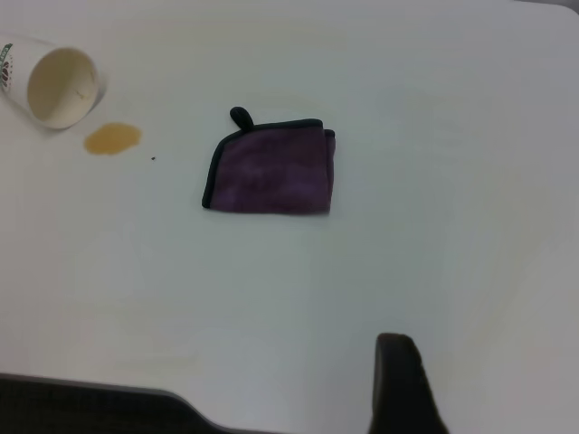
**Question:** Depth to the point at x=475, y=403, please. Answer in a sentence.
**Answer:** The z-distance from the camera to the point at x=475, y=403 is 18.2 inches.

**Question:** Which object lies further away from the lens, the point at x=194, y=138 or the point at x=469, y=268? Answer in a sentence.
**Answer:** When the point at x=194, y=138 and the point at x=469, y=268 are compared by camera distance, the farther is the point at x=194, y=138.

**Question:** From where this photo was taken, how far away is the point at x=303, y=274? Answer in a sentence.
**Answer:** In this image, the depth of the point at x=303, y=274 is roughly 20.6 inches.

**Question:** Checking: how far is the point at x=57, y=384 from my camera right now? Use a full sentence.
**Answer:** The distance from the camera to the point at x=57, y=384 comes out to 18.4 inches.

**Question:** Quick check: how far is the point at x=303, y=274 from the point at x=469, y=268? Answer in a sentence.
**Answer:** As the crow flies, the point at x=303, y=274 to the point at x=469, y=268 is 6.3 inches.

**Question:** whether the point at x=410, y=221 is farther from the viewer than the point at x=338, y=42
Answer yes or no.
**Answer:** no

